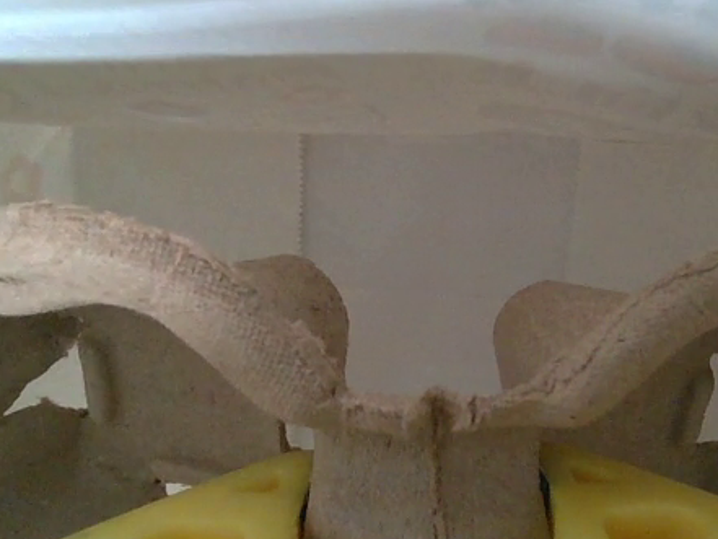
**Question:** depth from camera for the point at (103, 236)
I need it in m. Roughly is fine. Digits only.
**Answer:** 0.07

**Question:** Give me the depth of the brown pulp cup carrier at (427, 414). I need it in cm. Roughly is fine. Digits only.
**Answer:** 7

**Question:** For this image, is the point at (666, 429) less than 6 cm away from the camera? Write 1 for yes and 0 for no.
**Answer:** 0

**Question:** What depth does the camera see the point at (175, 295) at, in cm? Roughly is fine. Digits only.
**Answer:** 7

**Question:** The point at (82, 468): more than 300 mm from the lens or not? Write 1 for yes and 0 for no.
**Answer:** 0

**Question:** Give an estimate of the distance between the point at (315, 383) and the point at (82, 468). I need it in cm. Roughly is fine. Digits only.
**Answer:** 7

